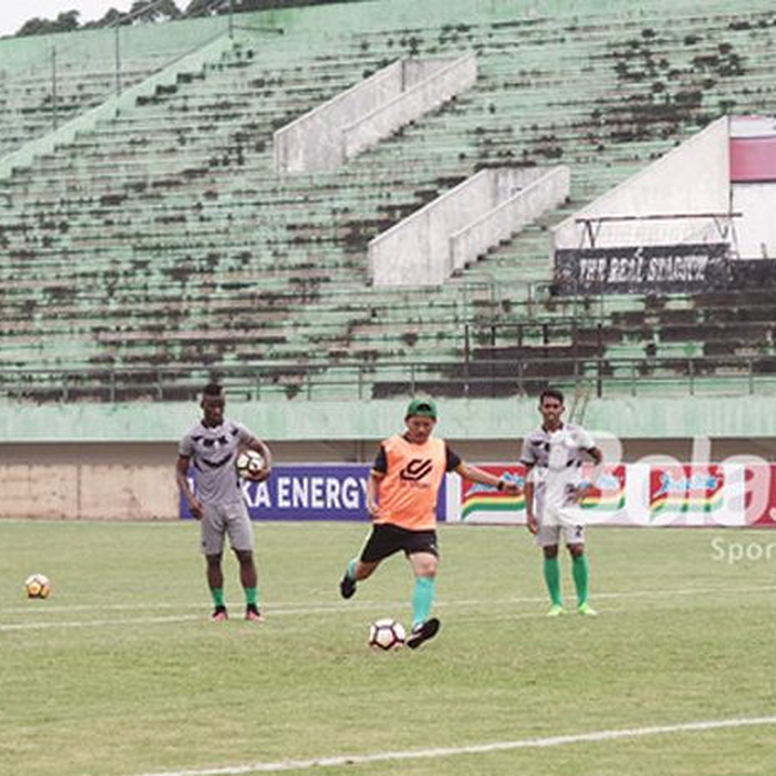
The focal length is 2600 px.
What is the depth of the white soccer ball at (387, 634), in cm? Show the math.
Edges: (368, 634), (406, 634)
Physical span ≈ 27.8 cm
Span in pixels = 406 − 368 = 38 px
Depth = focal length × physical span / span in pixels = 2600 × 27.8 / 38 = 1902.1 cm
